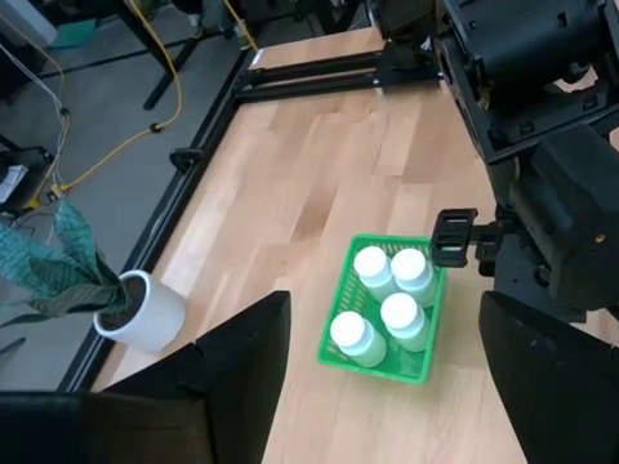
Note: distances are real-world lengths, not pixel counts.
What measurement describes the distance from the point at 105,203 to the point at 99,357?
2.322m

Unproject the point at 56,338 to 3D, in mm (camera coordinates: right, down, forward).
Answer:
(-1280, 540, 2169)

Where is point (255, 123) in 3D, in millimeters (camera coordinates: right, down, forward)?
(-101, -207, 804)

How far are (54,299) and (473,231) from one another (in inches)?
16.42

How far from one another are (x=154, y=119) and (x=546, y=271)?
3.167 meters

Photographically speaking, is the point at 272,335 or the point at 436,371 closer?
the point at 272,335

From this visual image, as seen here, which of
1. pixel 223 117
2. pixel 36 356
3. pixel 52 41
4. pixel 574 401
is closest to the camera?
pixel 574 401

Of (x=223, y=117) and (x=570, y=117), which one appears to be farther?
(x=223, y=117)

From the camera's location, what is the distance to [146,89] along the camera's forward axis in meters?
3.395

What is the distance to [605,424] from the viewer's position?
58mm

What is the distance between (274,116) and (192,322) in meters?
0.407

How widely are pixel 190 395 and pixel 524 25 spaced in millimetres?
218

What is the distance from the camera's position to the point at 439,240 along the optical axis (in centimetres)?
35.6

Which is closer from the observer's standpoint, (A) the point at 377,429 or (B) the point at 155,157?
(A) the point at 377,429

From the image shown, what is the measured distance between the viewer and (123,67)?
12.650 feet

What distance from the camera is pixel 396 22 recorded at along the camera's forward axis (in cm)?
57.4

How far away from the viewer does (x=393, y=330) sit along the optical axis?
0.393 meters

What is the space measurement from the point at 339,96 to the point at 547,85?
0.555 metres

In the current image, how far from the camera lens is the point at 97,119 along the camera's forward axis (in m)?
3.478

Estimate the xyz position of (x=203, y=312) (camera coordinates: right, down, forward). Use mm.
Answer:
(-150, 114, 600)

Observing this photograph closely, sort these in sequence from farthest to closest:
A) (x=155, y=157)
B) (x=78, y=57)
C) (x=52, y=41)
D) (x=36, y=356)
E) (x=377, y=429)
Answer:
(x=52, y=41)
(x=78, y=57)
(x=155, y=157)
(x=36, y=356)
(x=377, y=429)

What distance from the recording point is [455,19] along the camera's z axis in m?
0.204

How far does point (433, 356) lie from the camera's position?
42.7 centimetres
